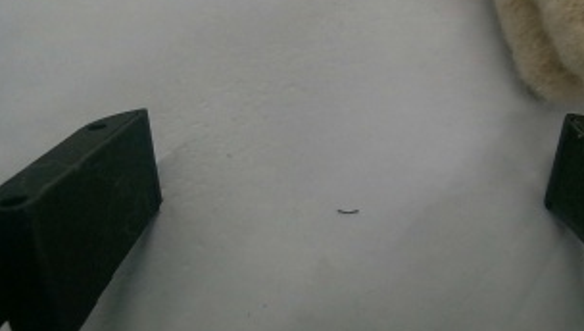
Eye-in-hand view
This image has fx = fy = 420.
[INFO] the spot at pixel (214, 235) depth (from camera) (inches): 3.8
[INFO] the spot at pixel (70, 204) depth (from camera) (inches): 2.6
[INFO] the spot at pixel (104, 260) depth (from camera) (inches): 2.9
[INFO] the spot at pixel (506, 272) depth (from camera) (inches): 3.5
[INFO] the spot at pixel (533, 122) depth (from camera) (inches): 4.0
[INFO] the spot at pixel (392, 120) depth (from camera) (inches): 4.1
